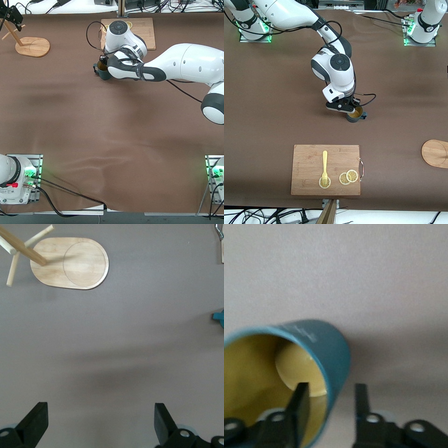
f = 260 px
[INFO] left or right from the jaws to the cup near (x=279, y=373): left
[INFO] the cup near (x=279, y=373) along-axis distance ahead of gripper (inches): 3.2
